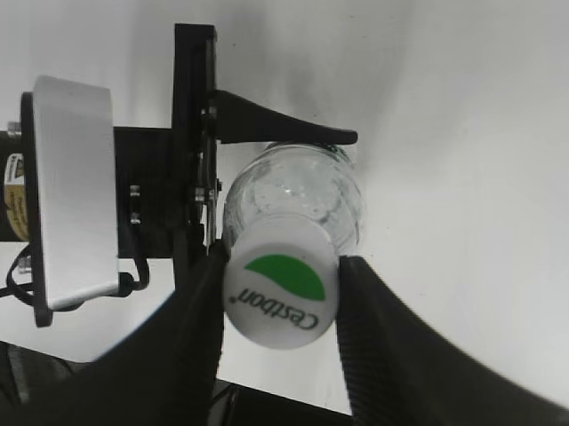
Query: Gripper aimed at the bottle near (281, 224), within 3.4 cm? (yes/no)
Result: Yes
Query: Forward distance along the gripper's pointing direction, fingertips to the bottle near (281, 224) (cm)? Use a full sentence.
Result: The approach depth from the fingertips to the bottle near (281, 224) is about 0.7 cm.
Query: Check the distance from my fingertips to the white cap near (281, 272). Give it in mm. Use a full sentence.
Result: The white cap near (281, 272) is located 8 mm from the end effector's fingertips.
